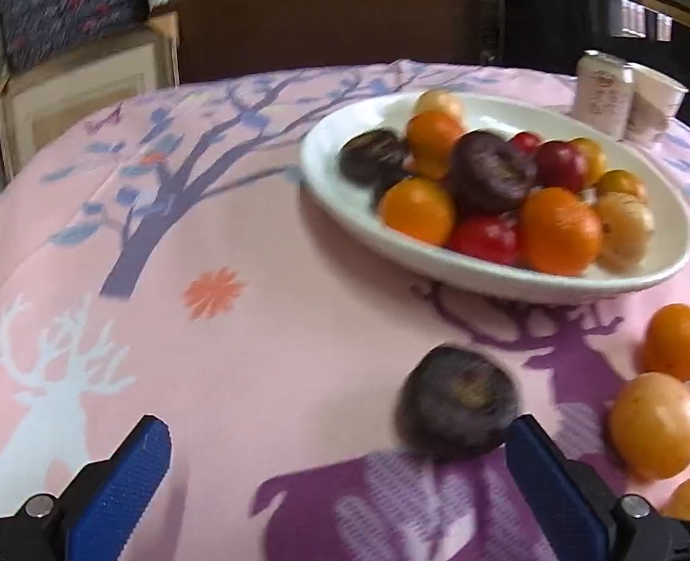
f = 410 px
proximity winner point (269, 381) vs the dark fruit near (457, 404): The dark fruit near (457, 404).
3D distance between the dark fruit near (457, 404) and point (320, 427): 52mm.
point (668, 475) distance from point (475, 279): 113mm.
depth reading for point (475, 279): 160mm.
point (320, 427) z-depth: 145mm.
